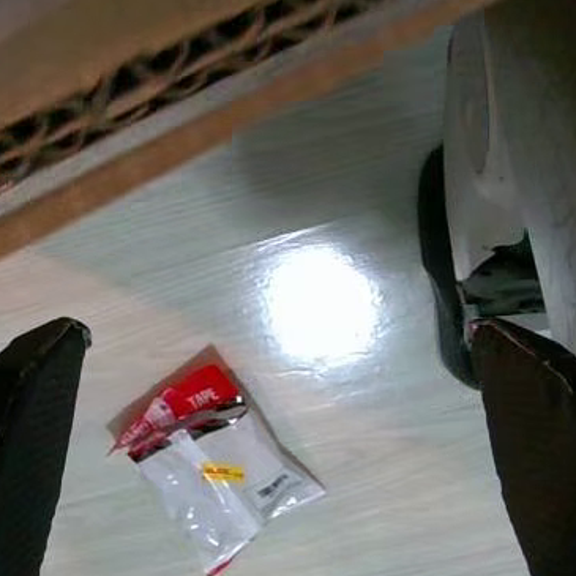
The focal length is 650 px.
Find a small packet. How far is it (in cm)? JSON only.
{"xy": [202, 444], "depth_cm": 52.1}
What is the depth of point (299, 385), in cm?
52.0
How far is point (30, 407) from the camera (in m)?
0.083
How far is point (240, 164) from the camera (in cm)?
46.0
